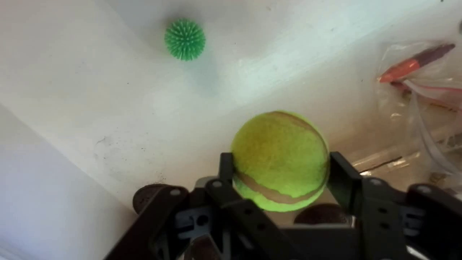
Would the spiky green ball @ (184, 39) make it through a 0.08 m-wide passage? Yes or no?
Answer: yes
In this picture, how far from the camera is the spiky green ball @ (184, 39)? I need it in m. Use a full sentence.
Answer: From where the picture was taken, the spiky green ball @ (184, 39) is about 0.240 m away.
